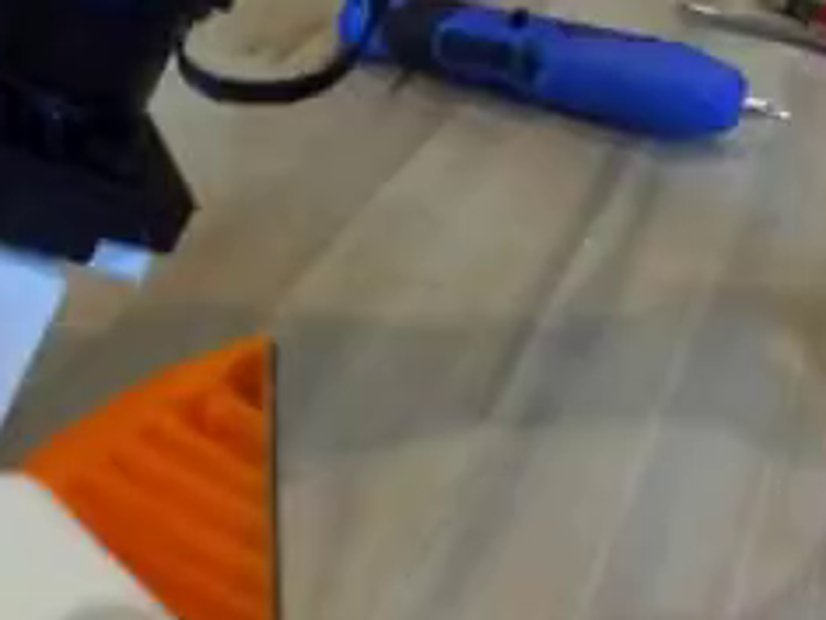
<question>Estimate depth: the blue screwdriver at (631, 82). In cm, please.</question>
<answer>62.2 centimetres</answer>
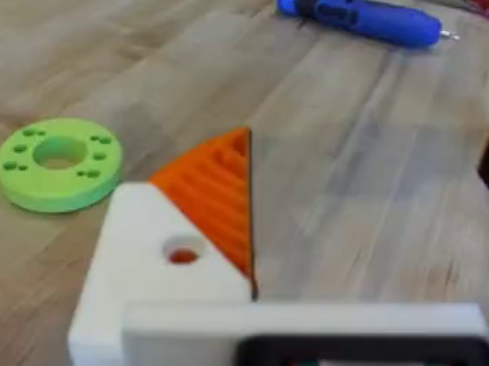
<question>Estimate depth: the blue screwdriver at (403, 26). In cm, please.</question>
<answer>62.1 centimetres</answer>
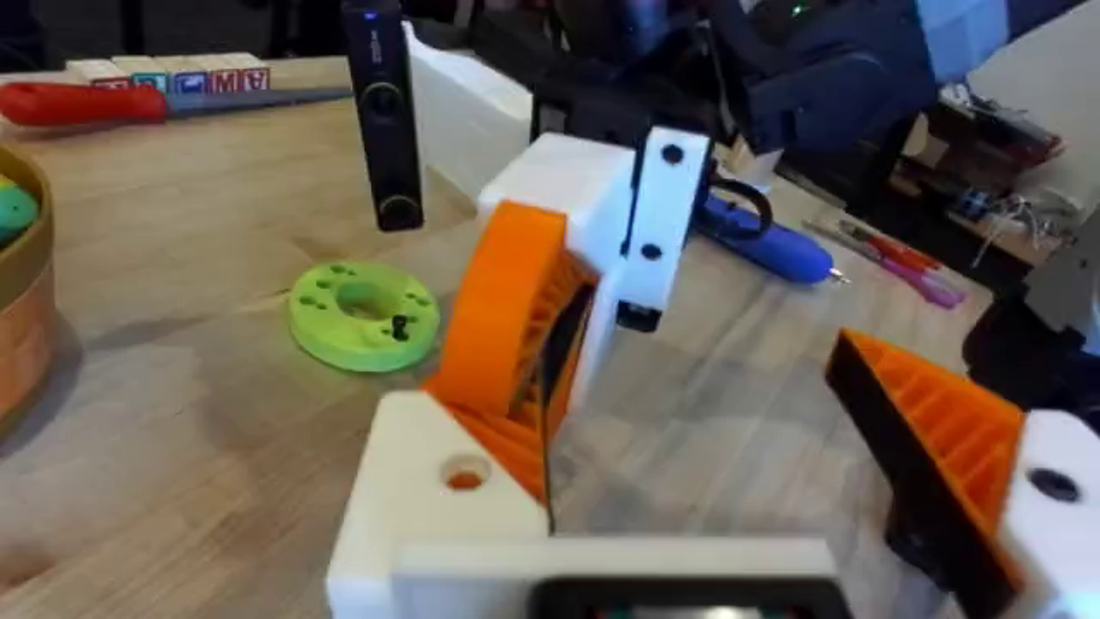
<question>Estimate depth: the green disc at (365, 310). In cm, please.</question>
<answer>40.3 centimetres</answer>
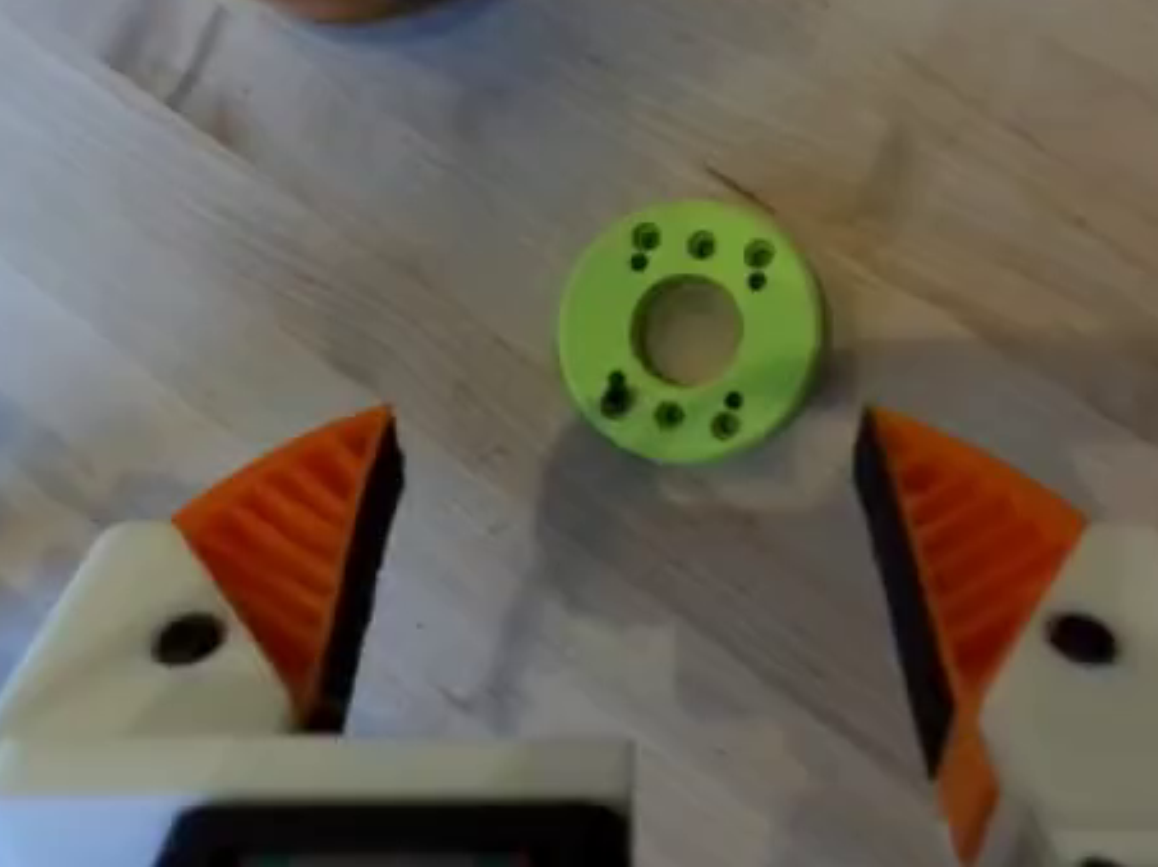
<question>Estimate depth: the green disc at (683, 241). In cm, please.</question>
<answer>31.3 centimetres</answer>
